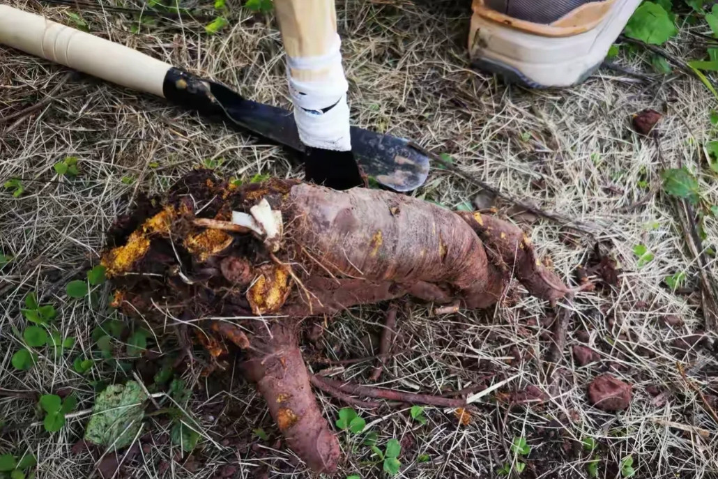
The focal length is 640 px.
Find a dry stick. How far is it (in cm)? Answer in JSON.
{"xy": [509, 198], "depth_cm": 47.6}
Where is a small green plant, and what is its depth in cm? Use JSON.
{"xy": [116, 415], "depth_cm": 38.1}
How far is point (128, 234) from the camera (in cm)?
33.3
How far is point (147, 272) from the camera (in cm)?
32.1
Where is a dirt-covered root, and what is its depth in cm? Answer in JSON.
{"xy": [389, 246], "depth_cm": 34.8}
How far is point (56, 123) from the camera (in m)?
0.453
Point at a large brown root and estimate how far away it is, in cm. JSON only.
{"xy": [304, 270], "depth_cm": 33.2}
